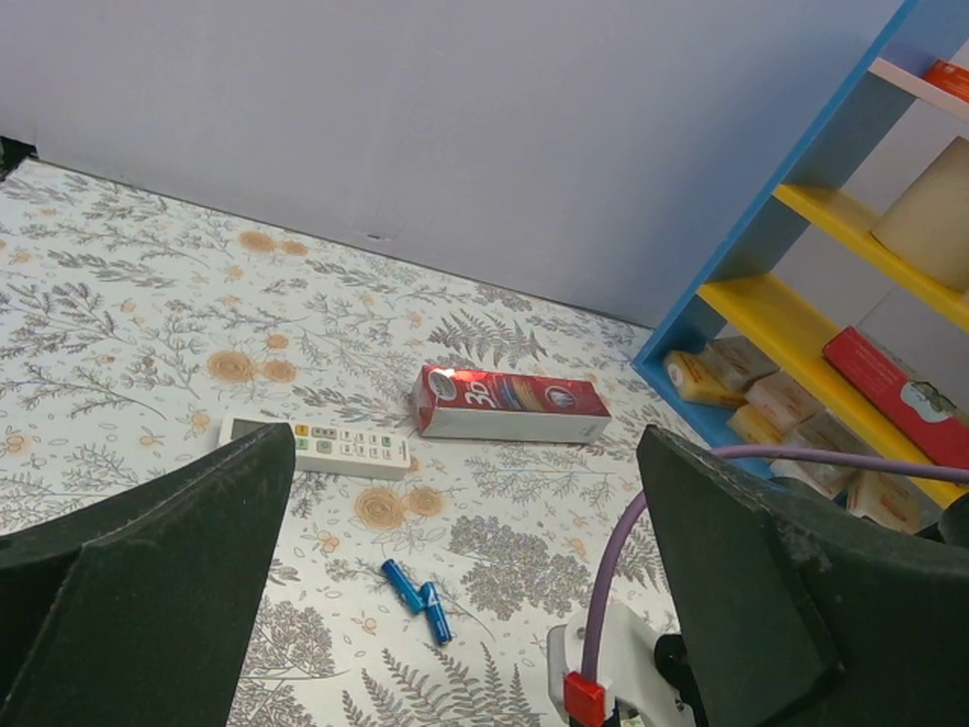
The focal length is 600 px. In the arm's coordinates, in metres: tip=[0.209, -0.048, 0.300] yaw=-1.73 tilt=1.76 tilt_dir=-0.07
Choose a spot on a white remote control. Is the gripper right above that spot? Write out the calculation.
White remote control: at (355, 453)
Going straight down, the gripper lands: below the image
Error right in the image ≈ 0.009 m
Error up in the image ≈ 0.223 m
Image right, in the arm's axes = (cos(yaw), sin(yaw)) = (cos(-1.73), sin(-1.73)) = (-0.159, -0.987)
Image up, in the arm's axes = (-sin(yaw), cos(yaw)) = (0.987, -0.159)
Move = error right * image right + error up * image up = 0.009 * (-0.159, -0.987) + 0.223 * (0.987, -0.159) = (0.219, -0.044) m
Goal = tip + move = (0.209, -0.048) + (0.219, -0.044) = (0.428, -0.092) m
Distance to move = sqrt(0.219^2 + (-0.044)^2) = 0.223 m
Lined up (within 0.02 m)? 0.223 >= 0.02, so no
